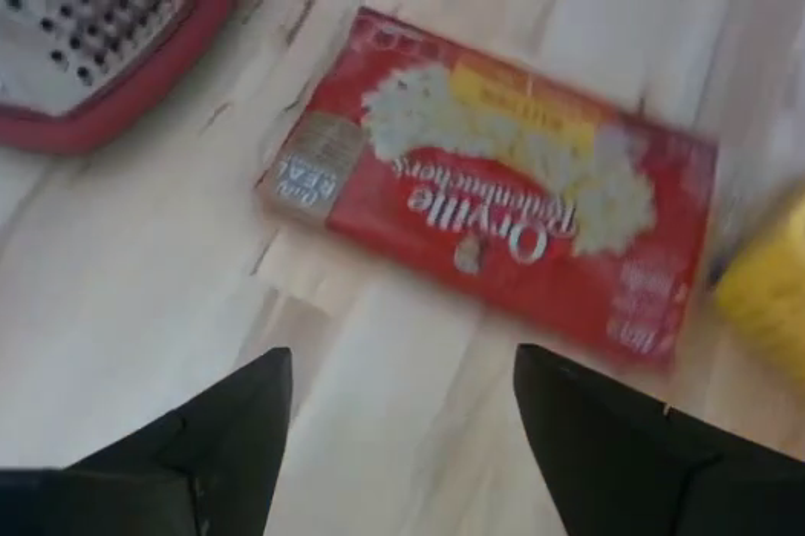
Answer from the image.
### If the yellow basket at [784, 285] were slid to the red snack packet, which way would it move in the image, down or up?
up

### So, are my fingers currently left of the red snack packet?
yes

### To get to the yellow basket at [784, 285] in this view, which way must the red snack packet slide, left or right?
right

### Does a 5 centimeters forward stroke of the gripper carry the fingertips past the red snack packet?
no

